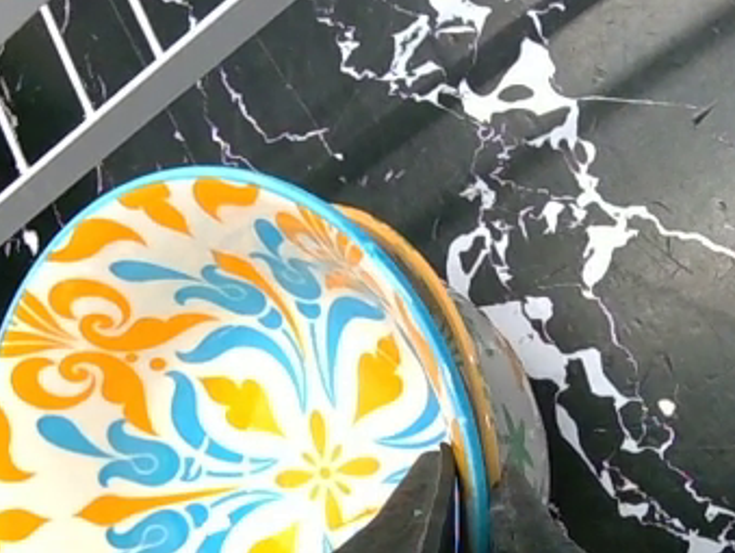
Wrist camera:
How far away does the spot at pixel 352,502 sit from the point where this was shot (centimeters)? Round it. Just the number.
20
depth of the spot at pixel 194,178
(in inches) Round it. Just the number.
6
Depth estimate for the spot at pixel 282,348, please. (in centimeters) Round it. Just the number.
20
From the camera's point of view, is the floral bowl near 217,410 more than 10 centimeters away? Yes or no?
Yes
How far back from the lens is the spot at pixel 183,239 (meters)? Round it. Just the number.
0.18
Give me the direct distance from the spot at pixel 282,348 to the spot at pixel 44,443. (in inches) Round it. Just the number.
2
